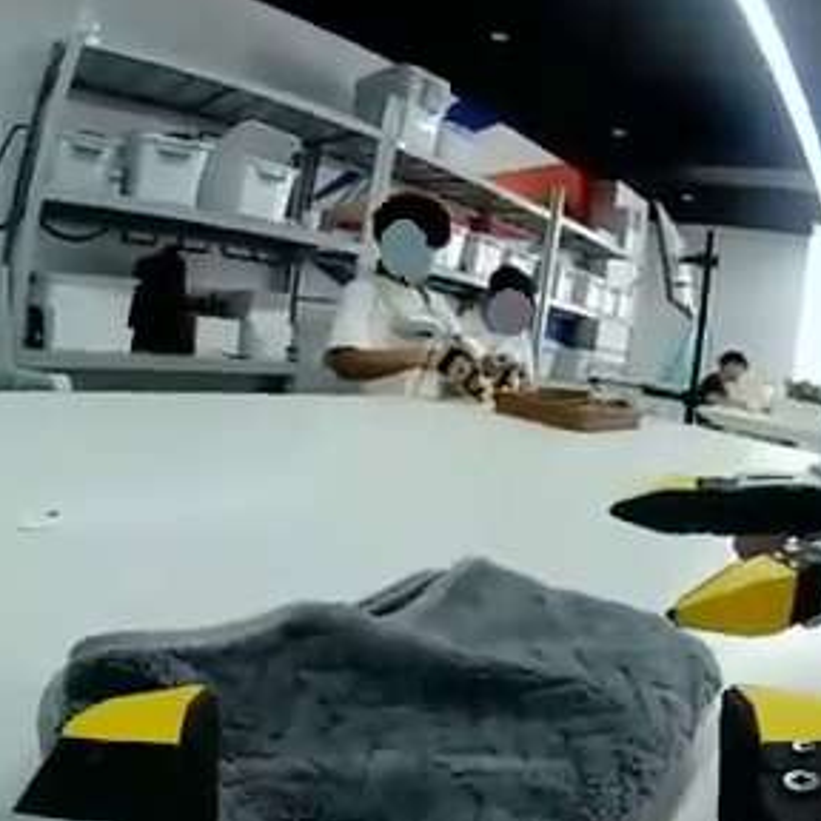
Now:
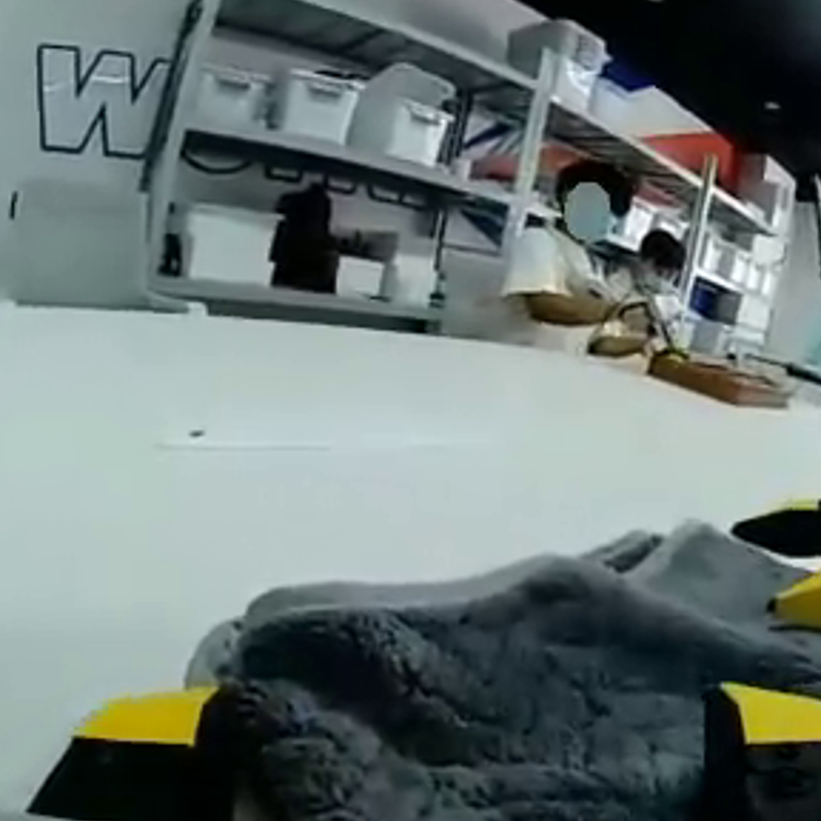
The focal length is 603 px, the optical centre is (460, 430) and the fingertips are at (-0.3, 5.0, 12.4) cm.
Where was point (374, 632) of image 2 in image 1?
[152, 664]
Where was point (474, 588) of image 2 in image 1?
[240, 629]
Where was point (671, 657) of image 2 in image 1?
[400, 676]
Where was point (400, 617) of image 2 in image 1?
[174, 653]
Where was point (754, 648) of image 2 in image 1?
[474, 664]
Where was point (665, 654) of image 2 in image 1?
[395, 674]
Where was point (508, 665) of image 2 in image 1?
[265, 687]
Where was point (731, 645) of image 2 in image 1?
[452, 663]
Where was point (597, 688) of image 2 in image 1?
[337, 703]
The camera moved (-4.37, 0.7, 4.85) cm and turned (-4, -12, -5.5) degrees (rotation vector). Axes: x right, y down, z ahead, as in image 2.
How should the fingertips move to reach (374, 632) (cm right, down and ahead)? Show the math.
Same point in image 1: (152, 664)
Lens distortion: too large to triangulate
Estimated depth ≈ 12.5 cm
Right of the camera ≈ -1.9 cm
Down from the camera ≈ 4.4 cm
From the fingertips = (right, down, depth) − fingertips = (-1.9, 4.4, 12.5) − (-0.3, 5.0, 12.4) = (-1.6, -0.6, 0.1) cm
Would the fingertips close on that exact spot? yes
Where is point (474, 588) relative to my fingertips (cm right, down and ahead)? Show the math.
Same point in image 1: (240, 629)
Lens distortion: too large to triangulate
Estimated depth ≈ 16.1 cm
Right of the camera = (x − centre x) × depth ÷ focal length = (474 − 460) × 16.1 ÷ 603 = 0.4 cm
Down from the camera = (y − centre y) × depth ÷ focal length = (588 − 430) × 16.1 ÷ 603 = 4.2 cm
From the fingertips = (right, down, depth) − fingertips = (0.4, 4.2, 16.1) − (-0.3, 5.0, 12.4) = (0.7, -0.8, 3.7) cm
Would the fingertips close on that exact spot? no
